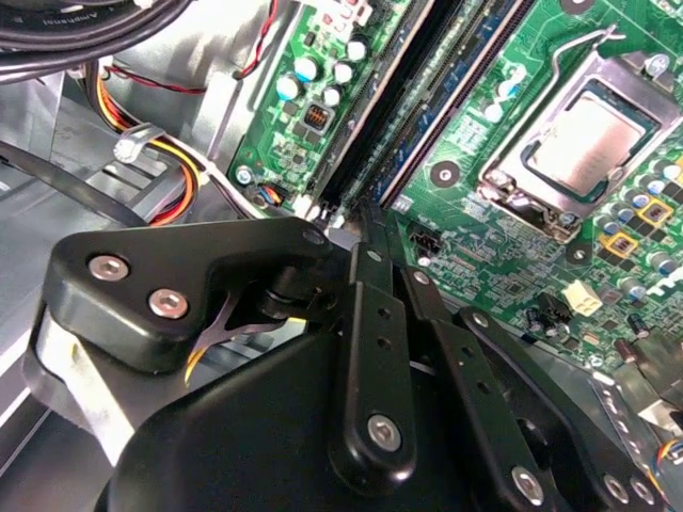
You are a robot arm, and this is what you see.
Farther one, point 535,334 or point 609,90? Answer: Point 535,334
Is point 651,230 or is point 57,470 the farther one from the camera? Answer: Point 651,230
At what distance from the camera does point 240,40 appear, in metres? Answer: Around 0.168 m
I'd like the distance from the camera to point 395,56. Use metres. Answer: Around 0.137 m
